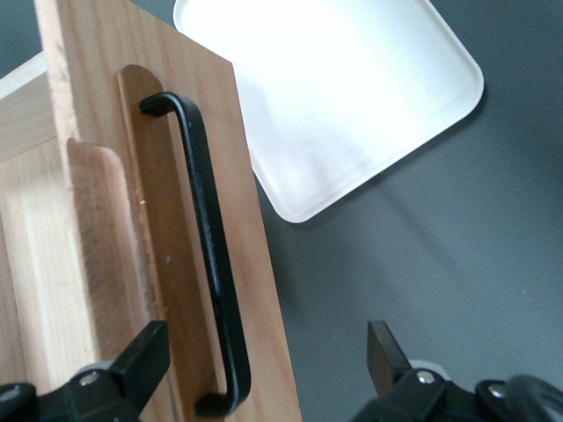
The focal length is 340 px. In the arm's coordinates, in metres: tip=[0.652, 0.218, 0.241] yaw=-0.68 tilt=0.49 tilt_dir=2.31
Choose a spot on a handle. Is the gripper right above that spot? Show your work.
Handle: at (215, 404)
Going straight down, the gripper lands at: (385, 244)
Error right in the image ≈ -0.028 m
Error up in the image ≈ -0.045 m
Image right, in the arm's axes = (cos(yaw), sin(yaw)) = (cos(-0.68), sin(-0.68)) = (0.778, -0.629)
Image up, in the arm's axes = (-sin(yaw), cos(yaw)) = (0.629, 0.778)
Move = error right × image right + error up × image up = -0.028 × (0.778, -0.629) + (-0.045) × (0.629, 0.778) = (-0.050, -0.017) m
New position = tip + move = (0.652, 0.218) + (-0.050, -0.017) = (0.602, 0.201) m
Length of the move = √((-0.050)² + (-0.017)²) = 0.053 m
Lined up (within 0.02 m)? 0.053 ≥ 0.02, so no
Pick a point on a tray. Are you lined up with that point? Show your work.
Tray: at (348, 83)
Going straight down, the gripper lands at: (385, 244)
Error right in the image ≈ -0.040 m
Error up in the image ≈ 0.185 m
Image right, in the arm's axes = (cos(yaw), sin(yaw)) = (cos(-0.68), sin(-0.68)) = (0.778, -0.629)
Image up, in the arm's axes = (-sin(yaw), cos(yaw)) = (0.629, 0.778)
Move = error right × image right + error up × image up = -0.040 × (0.778, -0.629) + 0.185 × (0.629, 0.778) = (0.085, 0.169) m
New position = tip + move = (0.652, 0.218) + (0.085, 0.169) = (0.737, 0.387) m
Length of the move = √(0.085² + 0.169²) = 0.189 m
Lined up (within 0.02 m)? 0.189 ≥ 0.02, so no
